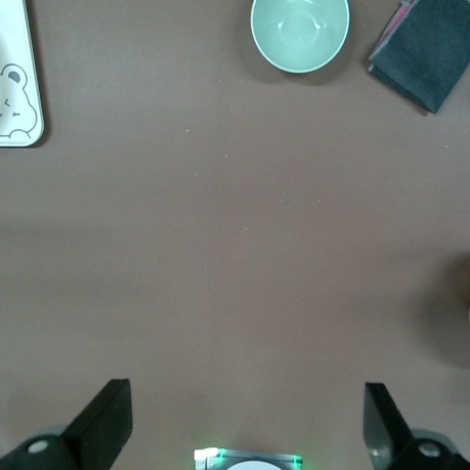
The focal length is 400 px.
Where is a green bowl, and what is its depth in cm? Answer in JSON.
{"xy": [298, 35], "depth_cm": 52.9}
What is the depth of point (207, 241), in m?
0.613
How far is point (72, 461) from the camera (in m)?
0.107
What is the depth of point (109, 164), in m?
0.586
